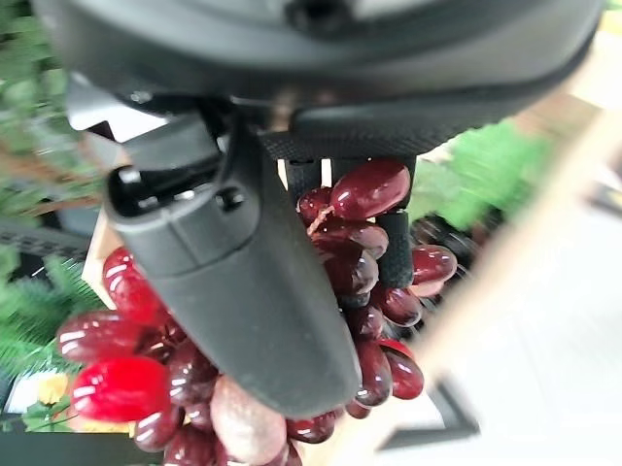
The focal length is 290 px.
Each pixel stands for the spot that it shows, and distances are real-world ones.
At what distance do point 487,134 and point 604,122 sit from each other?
88mm

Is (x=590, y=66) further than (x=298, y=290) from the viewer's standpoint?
Yes

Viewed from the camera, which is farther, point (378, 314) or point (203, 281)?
point (378, 314)

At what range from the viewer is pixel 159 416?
85 mm

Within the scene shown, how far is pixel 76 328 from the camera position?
0.086m

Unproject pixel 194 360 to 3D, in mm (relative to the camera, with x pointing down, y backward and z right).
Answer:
(34, -83, -32)

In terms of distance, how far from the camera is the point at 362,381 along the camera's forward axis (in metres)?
0.098

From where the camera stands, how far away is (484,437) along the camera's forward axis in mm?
467

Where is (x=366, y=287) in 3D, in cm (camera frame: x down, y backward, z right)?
(1.5, -9.6, 2.0)

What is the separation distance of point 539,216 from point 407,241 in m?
0.097

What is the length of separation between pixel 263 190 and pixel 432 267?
104mm

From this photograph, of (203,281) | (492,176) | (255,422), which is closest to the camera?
(203,281)

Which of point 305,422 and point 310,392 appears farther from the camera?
point 305,422

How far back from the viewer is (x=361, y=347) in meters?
0.104

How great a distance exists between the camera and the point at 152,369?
0.083 m

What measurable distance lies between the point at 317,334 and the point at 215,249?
1.13 inches

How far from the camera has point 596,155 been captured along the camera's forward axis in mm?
145

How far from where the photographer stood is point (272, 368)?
0.198 ft

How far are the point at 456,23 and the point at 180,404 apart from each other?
0.104 meters

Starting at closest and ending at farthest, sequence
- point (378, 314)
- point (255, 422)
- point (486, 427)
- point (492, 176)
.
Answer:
1. point (255, 422)
2. point (378, 314)
3. point (492, 176)
4. point (486, 427)

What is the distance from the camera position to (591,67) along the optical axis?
124mm

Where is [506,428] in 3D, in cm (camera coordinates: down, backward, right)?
(28.9, -44.5, 30.8)
